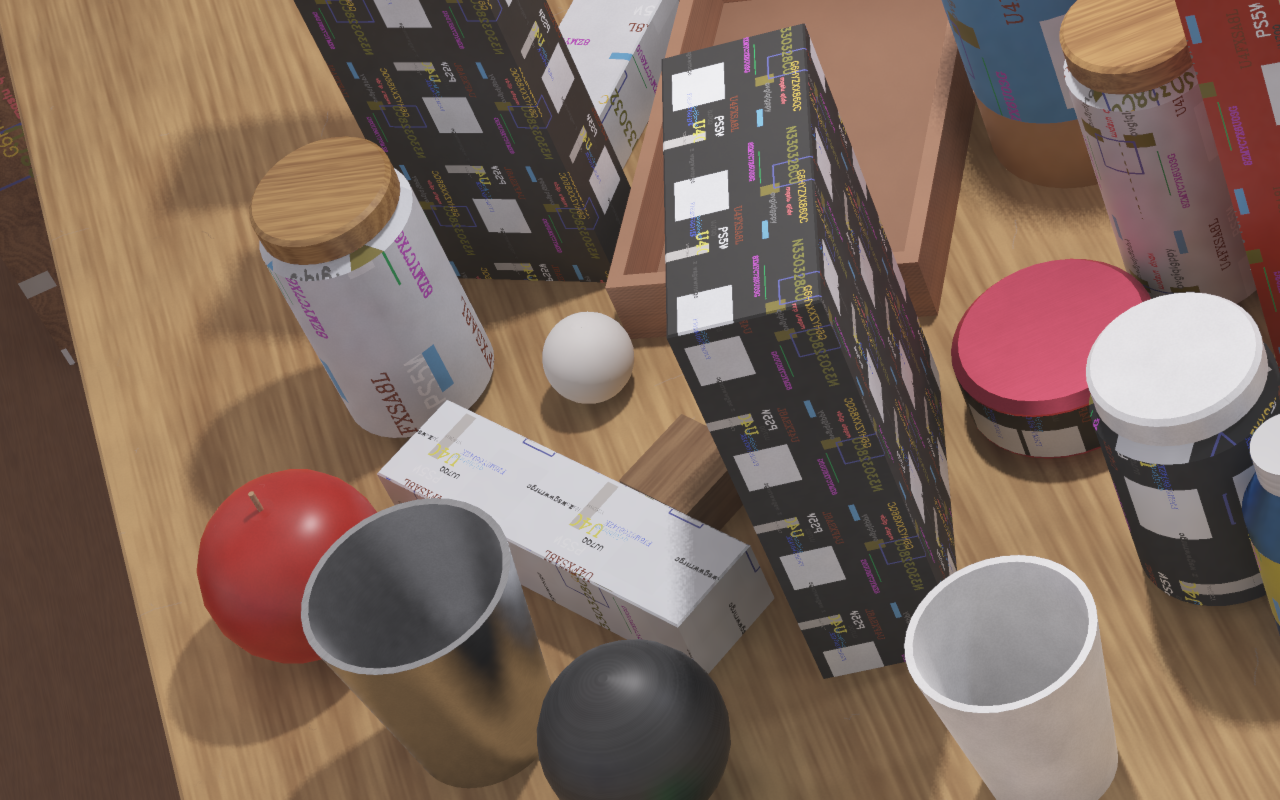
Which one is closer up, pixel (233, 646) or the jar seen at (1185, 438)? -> The jar seen at (1185, 438).
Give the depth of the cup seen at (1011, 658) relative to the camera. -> 133 cm.
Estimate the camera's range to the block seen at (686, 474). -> 147 cm.
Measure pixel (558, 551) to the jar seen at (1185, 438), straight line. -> 28 cm.
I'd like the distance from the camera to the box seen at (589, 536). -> 144 cm.
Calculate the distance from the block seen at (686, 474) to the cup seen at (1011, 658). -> 19 cm.
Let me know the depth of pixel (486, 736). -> 139 cm.
